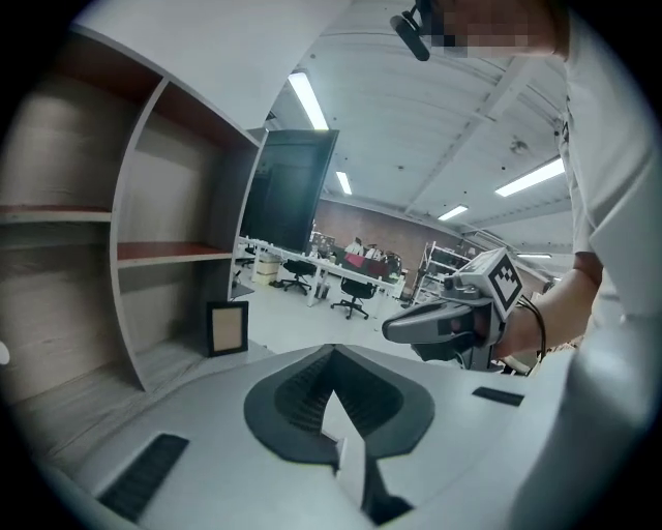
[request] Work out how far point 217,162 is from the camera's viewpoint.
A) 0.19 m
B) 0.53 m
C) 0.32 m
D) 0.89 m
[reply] C
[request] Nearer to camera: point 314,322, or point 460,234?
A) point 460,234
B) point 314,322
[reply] B
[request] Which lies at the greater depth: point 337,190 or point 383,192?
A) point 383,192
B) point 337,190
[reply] B
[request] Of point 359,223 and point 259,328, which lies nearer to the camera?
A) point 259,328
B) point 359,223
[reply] A
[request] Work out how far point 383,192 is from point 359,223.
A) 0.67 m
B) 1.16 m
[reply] B
